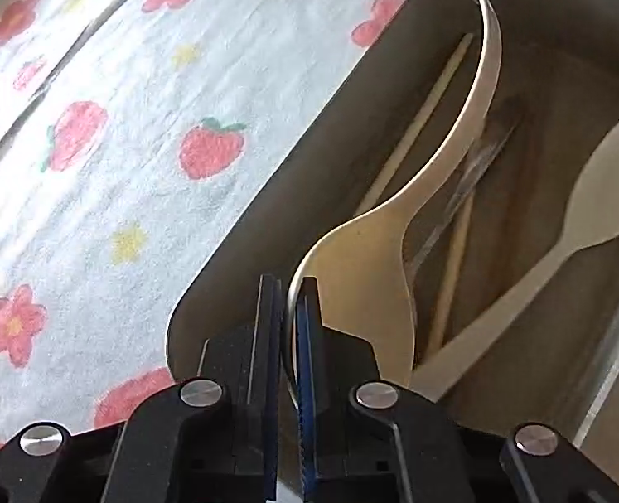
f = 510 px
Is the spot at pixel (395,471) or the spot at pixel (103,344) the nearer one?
The spot at pixel (395,471)
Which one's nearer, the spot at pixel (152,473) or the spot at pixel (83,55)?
The spot at pixel (152,473)
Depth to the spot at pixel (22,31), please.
About 34.9cm
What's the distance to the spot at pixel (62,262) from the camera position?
About 24.6cm
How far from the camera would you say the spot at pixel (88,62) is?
About 30.1cm
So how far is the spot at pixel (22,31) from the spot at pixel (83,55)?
About 10.7cm
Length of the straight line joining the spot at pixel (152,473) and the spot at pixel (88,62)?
About 30.8cm
